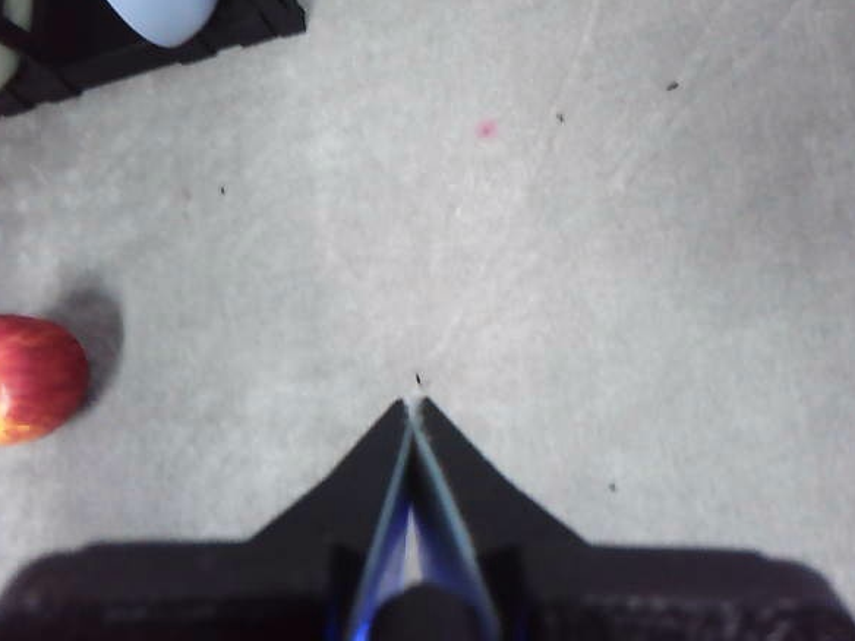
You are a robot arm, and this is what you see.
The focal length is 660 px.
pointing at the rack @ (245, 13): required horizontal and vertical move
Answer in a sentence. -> Shift 9.5 cm left and 8.1 cm up.
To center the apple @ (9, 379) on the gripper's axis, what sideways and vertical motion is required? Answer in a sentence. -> It's 21.1 cm left and 9.8 cm down in the gripper's frame.
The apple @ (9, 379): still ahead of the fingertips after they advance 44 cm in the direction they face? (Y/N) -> N
